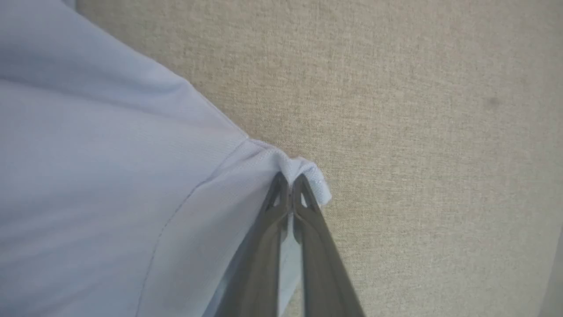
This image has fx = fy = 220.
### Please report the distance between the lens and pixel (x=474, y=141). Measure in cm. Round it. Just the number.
16

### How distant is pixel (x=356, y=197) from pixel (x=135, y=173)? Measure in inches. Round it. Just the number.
5

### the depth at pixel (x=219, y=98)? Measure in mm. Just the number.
109

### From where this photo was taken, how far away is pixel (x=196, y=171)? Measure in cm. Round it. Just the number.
11

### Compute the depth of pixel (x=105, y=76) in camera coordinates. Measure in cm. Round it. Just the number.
10

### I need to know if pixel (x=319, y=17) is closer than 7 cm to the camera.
no

